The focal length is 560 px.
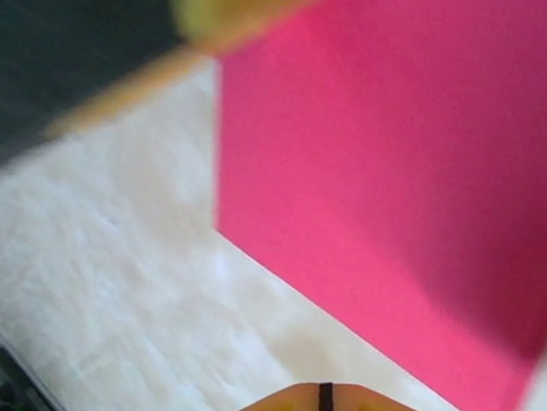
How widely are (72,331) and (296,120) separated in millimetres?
236

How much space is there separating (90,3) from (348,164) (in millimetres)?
61

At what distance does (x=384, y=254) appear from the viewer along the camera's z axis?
0.116 meters

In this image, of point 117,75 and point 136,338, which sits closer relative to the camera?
point 117,75

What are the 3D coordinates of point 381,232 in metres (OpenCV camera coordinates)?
(0.023, 0.006, 0.115)

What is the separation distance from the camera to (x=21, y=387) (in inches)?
17.30

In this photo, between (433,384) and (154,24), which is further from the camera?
(433,384)

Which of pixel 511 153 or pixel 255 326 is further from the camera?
pixel 255 326

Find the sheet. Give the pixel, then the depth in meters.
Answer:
(465, 141), 0.093 meters

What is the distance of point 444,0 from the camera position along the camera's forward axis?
8.8 centimetres

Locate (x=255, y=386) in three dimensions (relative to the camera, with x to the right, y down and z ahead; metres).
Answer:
(-0.005, 0.057, 0.176)

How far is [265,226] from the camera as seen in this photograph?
0.476 ft

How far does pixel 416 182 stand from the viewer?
0.339 ft

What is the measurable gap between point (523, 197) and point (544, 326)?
23mm

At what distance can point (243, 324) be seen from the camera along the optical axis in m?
0.169

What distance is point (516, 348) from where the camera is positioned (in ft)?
0.319

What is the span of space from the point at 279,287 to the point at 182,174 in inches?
1.87

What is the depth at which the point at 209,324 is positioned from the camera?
0.186m
